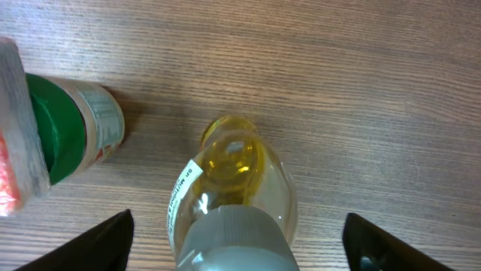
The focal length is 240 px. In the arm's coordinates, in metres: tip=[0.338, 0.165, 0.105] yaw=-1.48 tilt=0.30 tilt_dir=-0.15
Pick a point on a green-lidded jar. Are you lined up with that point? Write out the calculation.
Green-lidded jar: pixel (79, 129)
Where the gripper would land: (228, 157)
Offset right in the picture ≈ -0.085 m
Offset up in the picture ≈ 0.033 m
Picture right, in the arm's axes = (cos(yaw), sin(yaw)) = (cos(-1.48), sin(-1.48)) = (0.091, -0.996)
Picture up, in the arm's axes = (-sin(yaw), cos(yaw)) = (0.996, 0.091)
Move = offset right × picture right + offset up × picture up = -0.085 × (0.091, -0.996) + 0.033 × (0.996, 0.091) = (0.025, 0.088) m
Goal = tip + move = (0.338, 0.165) + (0.025, 0.088) = (0.363, 0.253) m
Length of the move = √(0.025² + 0.088²) = 0.091 m
Lined up (within 0.02 m)? 0.091 ≥ 0.02, so no
